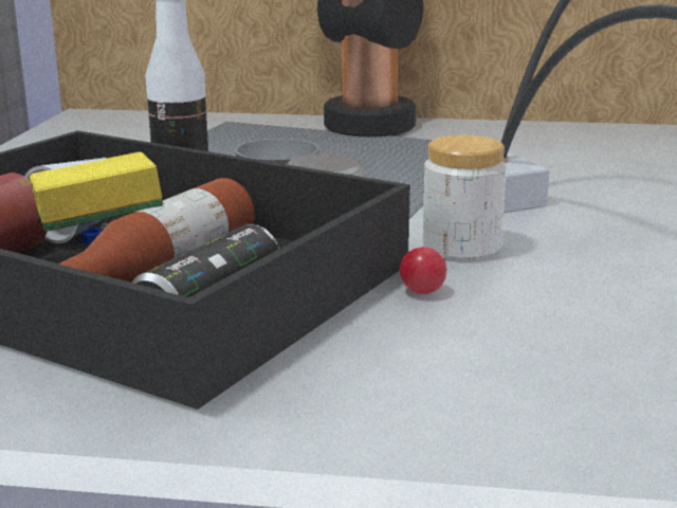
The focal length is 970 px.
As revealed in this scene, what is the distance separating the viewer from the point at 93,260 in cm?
76.0

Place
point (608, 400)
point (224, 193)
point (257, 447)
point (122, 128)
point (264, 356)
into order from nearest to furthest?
point (257, 447)
point (608, 400)
point (264, 356)
point (224, 193)
point (122, 128)

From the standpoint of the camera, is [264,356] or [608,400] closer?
[608,400]

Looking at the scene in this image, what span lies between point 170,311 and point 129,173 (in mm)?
230

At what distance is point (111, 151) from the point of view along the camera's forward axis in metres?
1.012

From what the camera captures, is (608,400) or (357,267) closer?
(608,400)

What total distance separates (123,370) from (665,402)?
36.5cm

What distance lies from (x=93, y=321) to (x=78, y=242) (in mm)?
279

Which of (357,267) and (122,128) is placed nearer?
(357,267)

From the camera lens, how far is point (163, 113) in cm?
98.5

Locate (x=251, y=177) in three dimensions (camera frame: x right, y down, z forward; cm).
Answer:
(-8.3, -7.3, 92.5)

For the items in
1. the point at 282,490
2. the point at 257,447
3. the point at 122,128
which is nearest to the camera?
the point at 282,490

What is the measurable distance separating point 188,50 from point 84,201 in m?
0.247

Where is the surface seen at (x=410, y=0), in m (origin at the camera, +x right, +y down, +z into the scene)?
(0.096, -0.337, 1.290)

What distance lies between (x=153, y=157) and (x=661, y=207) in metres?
0.535

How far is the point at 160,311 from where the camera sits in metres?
0.623

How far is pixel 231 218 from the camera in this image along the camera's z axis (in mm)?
875

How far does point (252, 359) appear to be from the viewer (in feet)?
2.225

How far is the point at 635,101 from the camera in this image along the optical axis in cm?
137.8

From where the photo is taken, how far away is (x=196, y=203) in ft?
2.789

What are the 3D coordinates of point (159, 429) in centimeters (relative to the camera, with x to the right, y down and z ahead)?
(-11.4, 11.1, 61.5)

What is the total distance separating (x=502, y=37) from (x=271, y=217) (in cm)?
60.0

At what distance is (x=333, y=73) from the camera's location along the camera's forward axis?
1.425m
